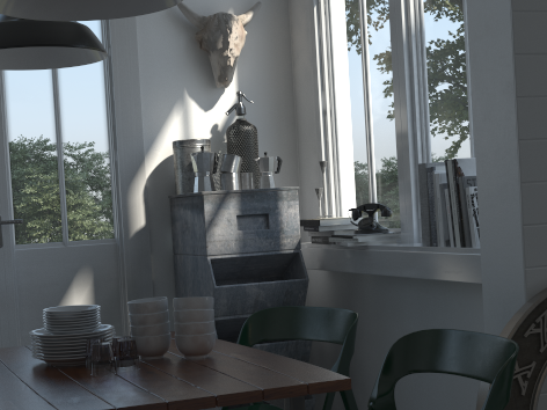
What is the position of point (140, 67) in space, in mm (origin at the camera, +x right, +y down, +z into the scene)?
(-718, -741, 5550)

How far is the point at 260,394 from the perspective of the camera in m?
2.79

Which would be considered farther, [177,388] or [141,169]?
[141,169]

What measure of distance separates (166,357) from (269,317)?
999mm

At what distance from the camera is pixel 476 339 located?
10.7ft

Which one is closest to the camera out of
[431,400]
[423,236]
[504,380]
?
[504,380]

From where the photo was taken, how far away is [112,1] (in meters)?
3.66

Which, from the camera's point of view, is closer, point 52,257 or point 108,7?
point 108,7

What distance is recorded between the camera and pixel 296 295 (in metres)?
5.11

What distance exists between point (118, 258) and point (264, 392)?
2845 millimetres

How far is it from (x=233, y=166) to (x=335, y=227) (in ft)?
2.05

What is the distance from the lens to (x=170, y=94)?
561 centimetres

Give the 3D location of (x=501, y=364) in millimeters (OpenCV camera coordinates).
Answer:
(678, 477, 3096)

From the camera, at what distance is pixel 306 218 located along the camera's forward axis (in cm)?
581

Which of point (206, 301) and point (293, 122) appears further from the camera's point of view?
point (293, 122)

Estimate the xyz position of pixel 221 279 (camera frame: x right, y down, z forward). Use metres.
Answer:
(-0.26, 0.38, 5.24)

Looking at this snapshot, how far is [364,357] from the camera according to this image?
522 centimetres

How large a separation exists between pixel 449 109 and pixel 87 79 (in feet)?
6.70

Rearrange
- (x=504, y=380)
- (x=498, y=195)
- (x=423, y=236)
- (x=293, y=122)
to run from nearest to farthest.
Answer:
(x=504, y=380) < (x=498, y=195) < (x=423, y=236) < (x=293, y=122)

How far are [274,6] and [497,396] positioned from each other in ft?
11.3

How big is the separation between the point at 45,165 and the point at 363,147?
167 cm

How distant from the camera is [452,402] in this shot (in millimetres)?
4448

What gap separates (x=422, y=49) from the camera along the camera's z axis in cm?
465
